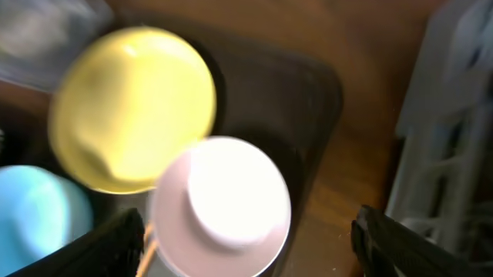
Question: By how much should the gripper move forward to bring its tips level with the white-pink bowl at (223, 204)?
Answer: Roughly 0.130 meters ahead of the tips.

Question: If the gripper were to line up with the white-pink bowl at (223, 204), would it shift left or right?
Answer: Confirmed: left.

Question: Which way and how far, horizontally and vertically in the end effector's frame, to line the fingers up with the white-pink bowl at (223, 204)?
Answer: Go 0.022 meters left and 0.095 meters down.

